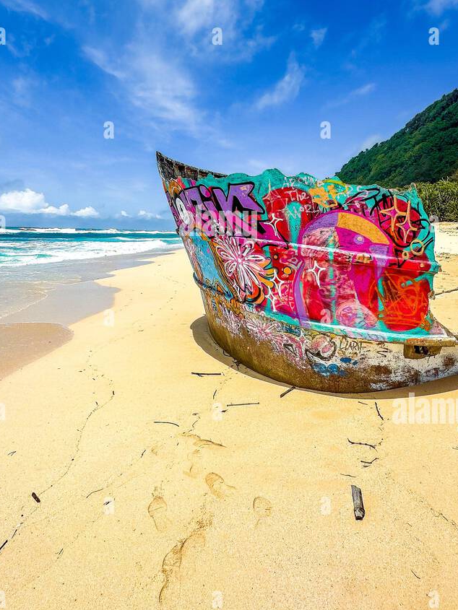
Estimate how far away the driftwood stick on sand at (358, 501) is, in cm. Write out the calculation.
Edge pixels: (355, 485), (360, 521)
True span ~ 23.7 cm
Span in pixels = sqrt((360 - 355)**2 + (521 - 485)**2) = 36 px
Focal length ~ 350 px
Distance = focal length * true span / span in pixels = 350 * 23.7 / 36 = 230.4 cm
